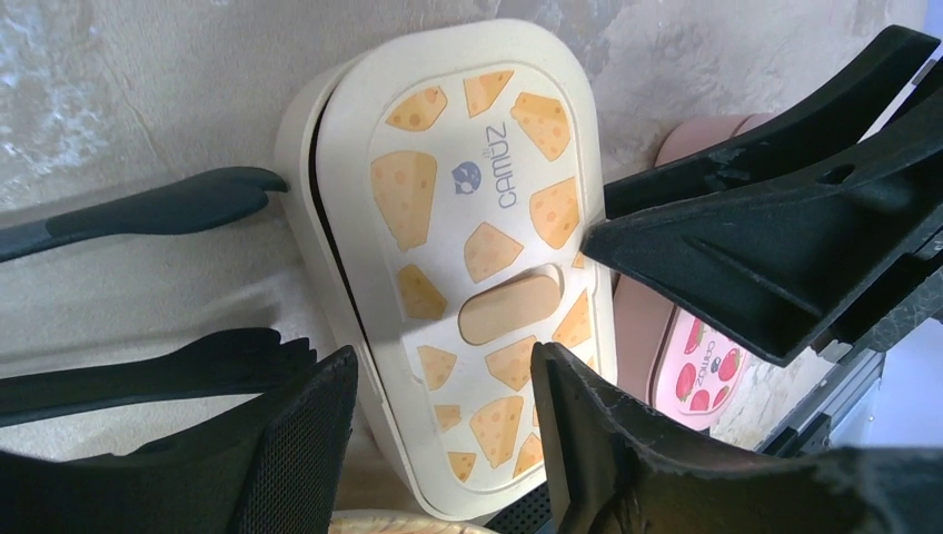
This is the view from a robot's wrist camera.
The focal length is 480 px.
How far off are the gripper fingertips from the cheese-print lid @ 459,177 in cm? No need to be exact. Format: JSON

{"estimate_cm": 5}

